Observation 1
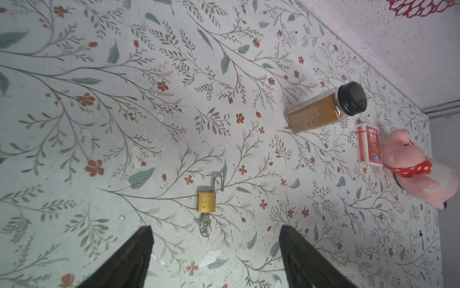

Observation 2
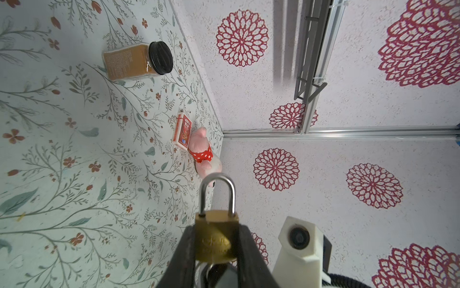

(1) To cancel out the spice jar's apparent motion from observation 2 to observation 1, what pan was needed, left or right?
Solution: right
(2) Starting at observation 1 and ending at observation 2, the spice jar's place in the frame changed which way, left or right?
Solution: left
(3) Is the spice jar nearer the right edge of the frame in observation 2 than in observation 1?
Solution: no
